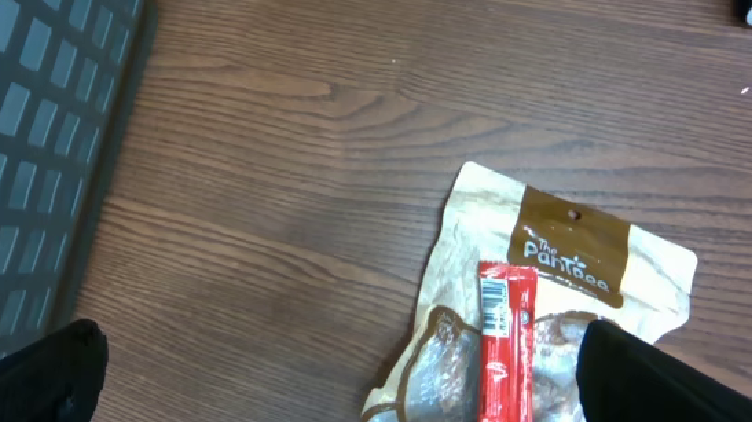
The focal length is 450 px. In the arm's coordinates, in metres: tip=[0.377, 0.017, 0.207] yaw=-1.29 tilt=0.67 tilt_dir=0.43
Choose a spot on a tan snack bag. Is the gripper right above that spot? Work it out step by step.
Tan snack bag: pixel (616, 274)
Spot straight below the gripper: (372, 303)
Offset right in the picture ≈ 0.150 m
Offset up in the picture ≈ 0.020 m
Picture right, in the arm's axes = (cos(yaw), sin(yaw)) = (cos(-1.29), sin(-1.29)) = (0.277, -0.961)
Picture up, in the arm's axes = (-sin(yaw), cos(yaw)) = (0.961, 0.277)
Move = offset right · picture right + offset up · picture up = 0.150 · (0.277, -0.961) + 0.020 · (0.961, 0.277) = (0.061, -0.139) m
Goal = tip + move = (0.377, 0.017) + (0.061, -0.139) = (0.438, -0.122) m
Length of the move = √(0.061² + (-0.139)²) = 0.152 m
Lined up (within 0.02 m)? 0.152 ≥ 0.02, so no
